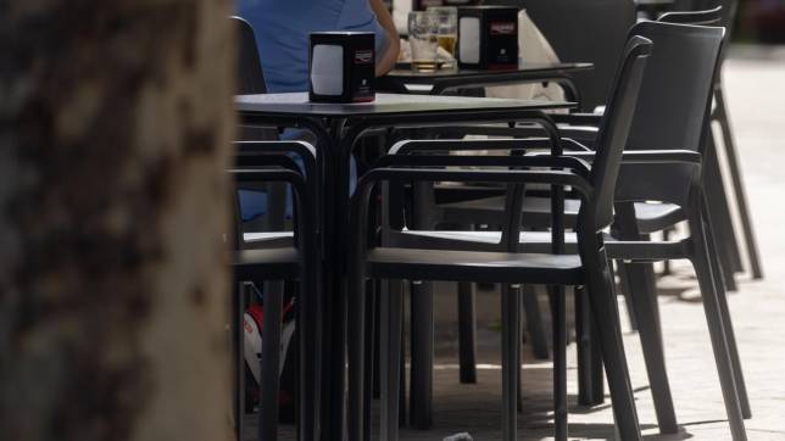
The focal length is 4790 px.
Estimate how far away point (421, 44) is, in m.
13.062
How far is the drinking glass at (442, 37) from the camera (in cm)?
1329.7
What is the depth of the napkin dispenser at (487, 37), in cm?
1280.5
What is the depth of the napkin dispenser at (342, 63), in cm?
1011.7
